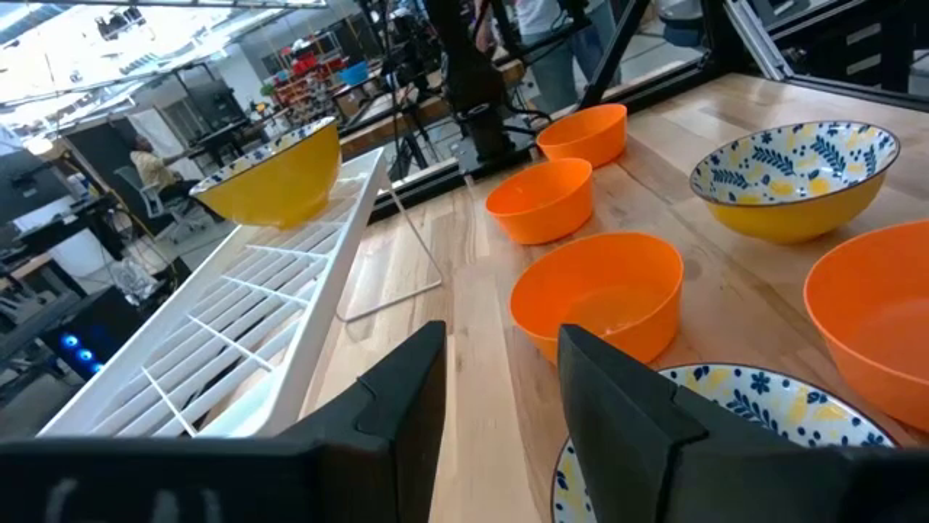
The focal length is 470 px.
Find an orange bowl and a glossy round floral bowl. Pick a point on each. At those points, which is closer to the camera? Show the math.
Orange bowl: pixel (865, 291), depth ≈ 26.6 cm
Glossy round floral bowl: pixel (269, 189), depth ≈ 31.0 cm
Comparison: 26.6 < 31.0
Closer: orange bowl
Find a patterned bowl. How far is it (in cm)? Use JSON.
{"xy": [778, 401], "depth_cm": 20.2}
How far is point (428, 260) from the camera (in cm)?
57.2
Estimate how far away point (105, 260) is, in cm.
348.0
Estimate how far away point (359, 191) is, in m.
0.360
